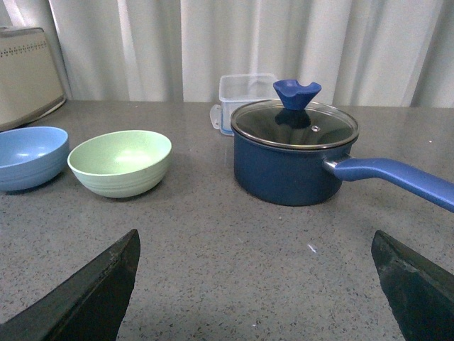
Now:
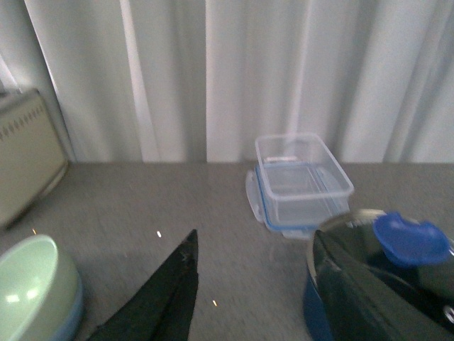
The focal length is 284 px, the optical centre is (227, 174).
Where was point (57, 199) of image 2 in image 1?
[54, 119]
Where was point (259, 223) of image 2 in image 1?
[216, 130]
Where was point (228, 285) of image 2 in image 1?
[181, 159]
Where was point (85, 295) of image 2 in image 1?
hidden
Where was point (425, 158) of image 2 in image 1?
[369, 101]
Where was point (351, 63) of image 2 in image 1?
[300, 13]
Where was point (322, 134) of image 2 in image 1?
[279, 75]
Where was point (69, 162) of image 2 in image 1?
[66, 99]
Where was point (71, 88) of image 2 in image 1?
[69, 27]
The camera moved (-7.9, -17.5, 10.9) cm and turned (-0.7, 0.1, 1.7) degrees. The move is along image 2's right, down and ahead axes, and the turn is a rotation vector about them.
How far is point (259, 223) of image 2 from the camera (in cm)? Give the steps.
In image 1: (216, 130)
Lens distortion: small
Corrected for the turn = (216, 130) rotated by (0.7, -0.1, -1.7) degrees = (214, 127)
Disparity in y = 127 - 223 = -96 px
Pixels from centre = 127 - 174 = -47 px
Depth = (focal length * move down - pixels from centre * move ahead) / disparity = (284 * (-17.5) - (-47) * 10.9) / (-96) = (-4970 - (-512.3)) / (-96) = -4457.7 / (-96) = 46.4 cm
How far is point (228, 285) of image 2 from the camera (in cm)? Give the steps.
In image 1: (181, 159)
Lens distortion: small
Corrected for the turn = (181, 159) rotated by (0.7, -0.1, -1.7) degrees = (180, 157)
Disparity in y = 157 - 285 = -128 px
Pixels from centre = 157 - 174 = -17 px
Depth = (focal length * move down - pixels from centre * move ahead) / disparity = (284 * (-17.5) - (-17) * 10.9) / (-128) = (-4970 - (-185.3)) / (-128) = -4784.7 / (-128) = 37.4 cm
